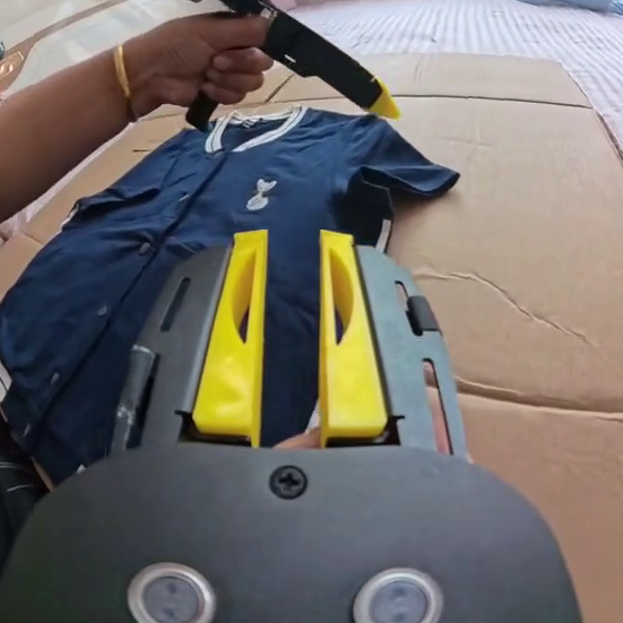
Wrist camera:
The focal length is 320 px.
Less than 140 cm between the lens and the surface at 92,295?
yes

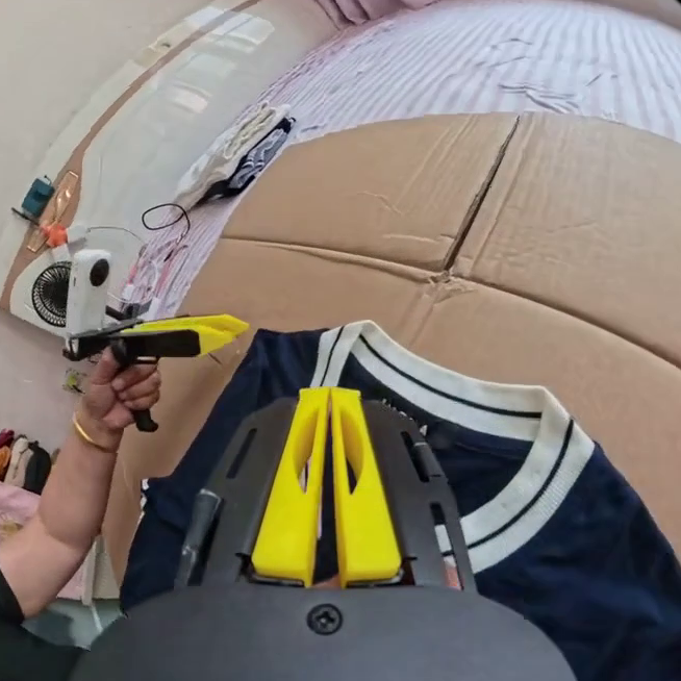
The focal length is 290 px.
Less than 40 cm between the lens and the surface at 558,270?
yes

